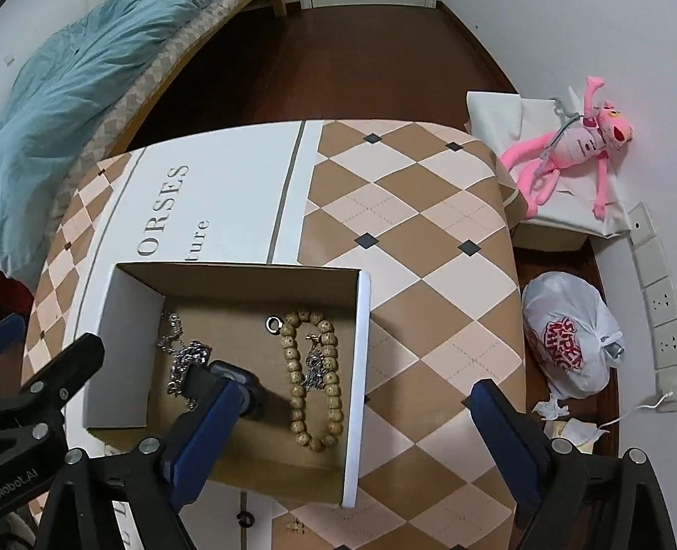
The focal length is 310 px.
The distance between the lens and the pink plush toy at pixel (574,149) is 0.49m.
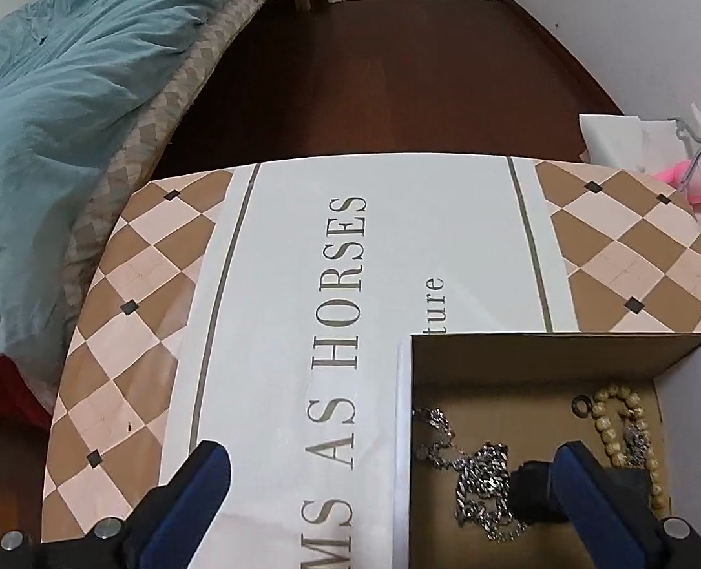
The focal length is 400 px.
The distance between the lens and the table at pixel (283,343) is 0.25m.
